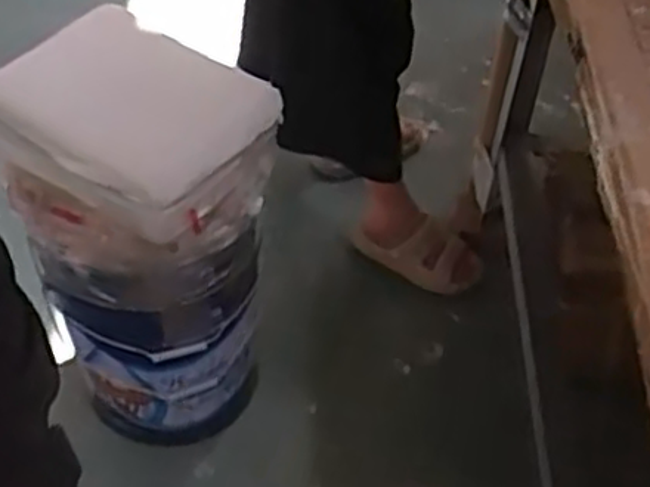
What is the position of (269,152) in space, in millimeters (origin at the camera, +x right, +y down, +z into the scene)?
(-65, -106, 1091)

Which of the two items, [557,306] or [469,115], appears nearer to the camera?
[557,306]

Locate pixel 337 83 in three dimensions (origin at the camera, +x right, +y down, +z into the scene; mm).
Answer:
(19, -237, 1380)

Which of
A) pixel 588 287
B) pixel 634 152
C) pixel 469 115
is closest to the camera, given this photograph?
pixel 634 152

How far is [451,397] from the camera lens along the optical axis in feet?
4.65

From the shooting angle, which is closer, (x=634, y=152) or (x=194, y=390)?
(x=634, y=152)

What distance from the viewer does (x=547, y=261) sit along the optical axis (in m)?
1.26

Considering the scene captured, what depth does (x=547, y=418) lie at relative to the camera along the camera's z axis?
1.26 meters

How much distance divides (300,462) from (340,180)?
1.491 feet

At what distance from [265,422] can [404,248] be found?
353mm

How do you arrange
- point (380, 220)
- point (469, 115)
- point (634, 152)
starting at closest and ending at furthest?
point (634, 152) < point (380, 220) < point (469, 115)

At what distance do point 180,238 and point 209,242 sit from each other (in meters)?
0.05

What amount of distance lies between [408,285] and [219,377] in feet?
1.28

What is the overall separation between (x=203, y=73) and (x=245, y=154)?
0.10 metres

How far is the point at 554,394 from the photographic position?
1.26 metres

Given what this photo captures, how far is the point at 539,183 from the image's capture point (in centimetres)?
142.5

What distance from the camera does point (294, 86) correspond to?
4.601 feet

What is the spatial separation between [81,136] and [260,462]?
597mm

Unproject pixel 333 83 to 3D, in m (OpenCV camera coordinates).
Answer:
(0.012, -0.237, 1.381)

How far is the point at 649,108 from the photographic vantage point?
0.73 m

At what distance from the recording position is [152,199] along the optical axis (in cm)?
98.2

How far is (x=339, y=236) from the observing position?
5.089 feet

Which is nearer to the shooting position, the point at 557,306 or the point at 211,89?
the point at 211,89
